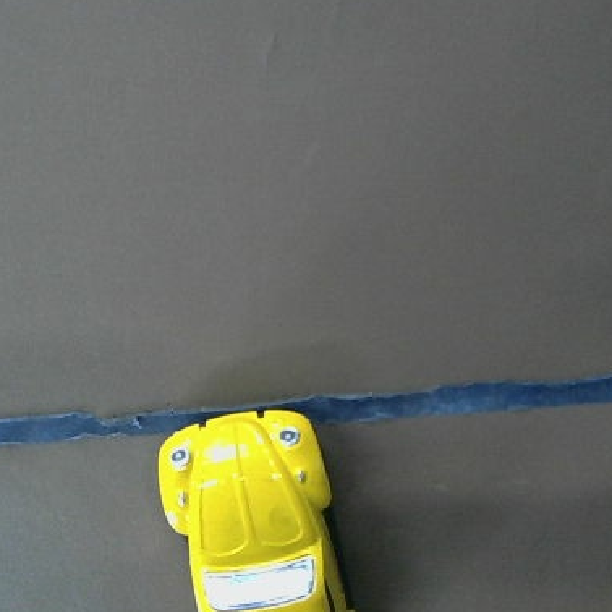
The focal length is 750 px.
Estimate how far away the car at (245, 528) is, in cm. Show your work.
Actual span ≈ 3.8 cm
Endpoints: (188, 541), (324, 512)
Span in pixels = sqrt((324 - 188)^2 + (541 - 512)^2) = 139 px
Depth = focal length * actual span / span in pixels = 750 * 3.8 / 139 = 20.5 cm
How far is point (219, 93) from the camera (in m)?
0.209
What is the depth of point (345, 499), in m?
0.234
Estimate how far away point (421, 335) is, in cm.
22.2
